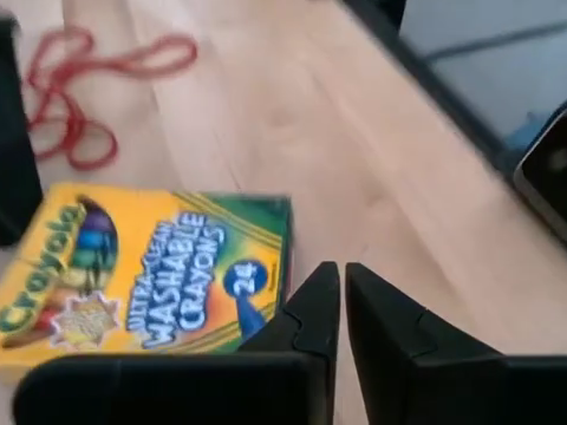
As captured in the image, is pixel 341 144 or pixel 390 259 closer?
pixel 390 259

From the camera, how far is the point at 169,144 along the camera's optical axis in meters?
0.210

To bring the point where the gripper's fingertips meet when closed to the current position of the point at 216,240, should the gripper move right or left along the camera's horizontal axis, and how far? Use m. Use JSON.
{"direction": "left", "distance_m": 0.042}

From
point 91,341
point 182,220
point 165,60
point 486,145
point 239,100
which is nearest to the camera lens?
point 91,341

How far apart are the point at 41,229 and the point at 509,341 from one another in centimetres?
18.4

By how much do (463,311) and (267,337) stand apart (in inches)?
4.51

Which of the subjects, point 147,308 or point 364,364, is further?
point 147,308

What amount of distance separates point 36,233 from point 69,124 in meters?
0.096

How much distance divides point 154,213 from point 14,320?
0.186 ft

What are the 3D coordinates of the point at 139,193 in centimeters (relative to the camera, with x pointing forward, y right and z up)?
(15.8, -5.8, 0.8)

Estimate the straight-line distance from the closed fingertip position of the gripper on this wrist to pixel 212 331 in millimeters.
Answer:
48

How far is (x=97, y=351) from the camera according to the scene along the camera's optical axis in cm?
12.4

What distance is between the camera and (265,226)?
0.487 feet

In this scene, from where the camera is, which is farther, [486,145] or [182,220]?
[486,145]

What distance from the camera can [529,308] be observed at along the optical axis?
148mm

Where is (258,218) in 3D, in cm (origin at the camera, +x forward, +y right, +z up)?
(15.0, -1.0, -0.3)

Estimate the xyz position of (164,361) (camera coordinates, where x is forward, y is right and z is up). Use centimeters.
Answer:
(3.7, -1.1, -1.4)

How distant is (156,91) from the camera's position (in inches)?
9.28

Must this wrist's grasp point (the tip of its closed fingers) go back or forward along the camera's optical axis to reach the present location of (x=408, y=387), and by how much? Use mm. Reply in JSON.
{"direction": "back", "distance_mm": 51}

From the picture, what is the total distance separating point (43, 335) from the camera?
127 millimetres

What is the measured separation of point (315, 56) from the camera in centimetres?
25.0

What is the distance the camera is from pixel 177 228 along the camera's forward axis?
0.149m

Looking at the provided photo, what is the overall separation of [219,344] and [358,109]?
154mm

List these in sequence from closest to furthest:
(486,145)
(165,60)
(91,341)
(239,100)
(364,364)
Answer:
(364,364)
(91,341)
(486,145)
(239,100)
(165,60)

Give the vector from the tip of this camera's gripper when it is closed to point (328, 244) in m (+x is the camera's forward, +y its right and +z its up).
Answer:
(0.061, 0.003, 0.006)

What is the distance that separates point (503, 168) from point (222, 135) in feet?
0.485

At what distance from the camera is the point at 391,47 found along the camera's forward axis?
25.2 cm
